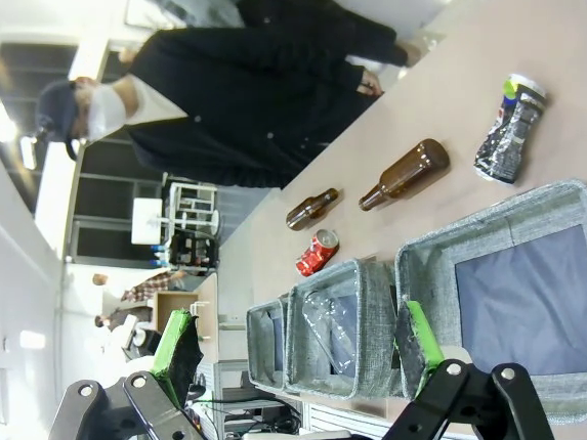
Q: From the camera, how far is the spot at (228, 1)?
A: 115 centimeters.
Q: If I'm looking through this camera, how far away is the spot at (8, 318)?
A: 260 centimeters.
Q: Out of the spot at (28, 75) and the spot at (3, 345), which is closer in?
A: The spot at (3, 345).
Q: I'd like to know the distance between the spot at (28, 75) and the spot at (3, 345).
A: 392 centimeters.
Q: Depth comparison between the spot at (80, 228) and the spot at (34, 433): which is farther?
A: The spot at (80, 228).
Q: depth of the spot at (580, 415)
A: 24 centimeters.
